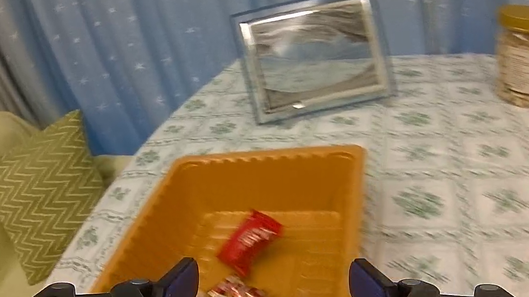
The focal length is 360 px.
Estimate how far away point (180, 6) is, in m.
0.767
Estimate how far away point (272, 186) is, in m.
0.370
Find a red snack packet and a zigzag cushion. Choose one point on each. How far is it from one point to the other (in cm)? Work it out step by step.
Red snack packet: at (249, 241), depth: about 31.4 cm
Zigzag cushion: at (41, 189), depth: about 81.0 cm
Offset across the image: about 60.2 cm
Depth offset = 81.0 - 31.4 = 49.6 cm
Total distance = sqrt(offset across the image^2 + depth offset^2) = sqrt(60.2^2 + 49.6^2) = 78.0 cm
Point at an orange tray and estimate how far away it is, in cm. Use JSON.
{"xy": [160, 212], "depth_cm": 34.7}
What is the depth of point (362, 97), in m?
0.511
